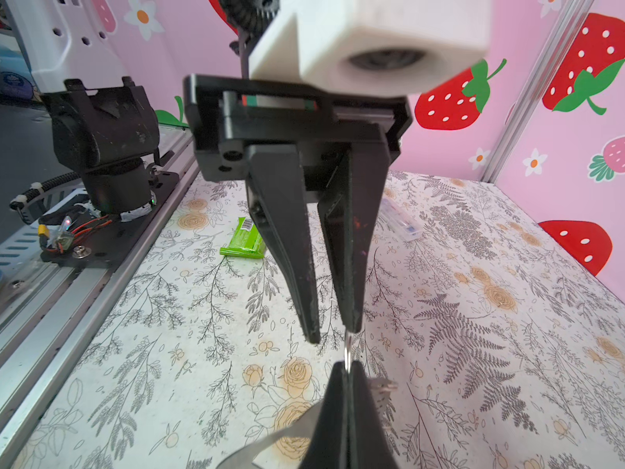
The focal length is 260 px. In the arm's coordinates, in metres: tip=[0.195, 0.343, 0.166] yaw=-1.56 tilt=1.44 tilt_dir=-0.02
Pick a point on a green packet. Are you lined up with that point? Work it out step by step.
Green packet: pixel (247, 245)
Where the gripper would land, going straight down: below the picture
Gap right in the picture ≈ -0.098 m
Gap up in the picture ≈ 0.223 m
Picture right, in the arm's axes = (cos(yaw), sin(yaw)) = (cos(-1.56), sin(-1.56)) = (0.011, -1.000)
Picture up, in the arm's axes = (-sin(yaw), cos(yaw)) = (1.000, 0.011)
Move = gap right × picture right + gap up × picture up = -0.098 × (0.011, -1.000) + 0.223 × (1.000, 0.011) = (0.222, 0.100) m
New position = tip + move = (0.195, 0.343) + (0.222, 0.100) = (0.417, 0.443) m
Distance to move = √(0.222² + 0.100²) = 0.243 m
Lined up (within 0.02 m)? 0.243 ≥ 0.02, so no
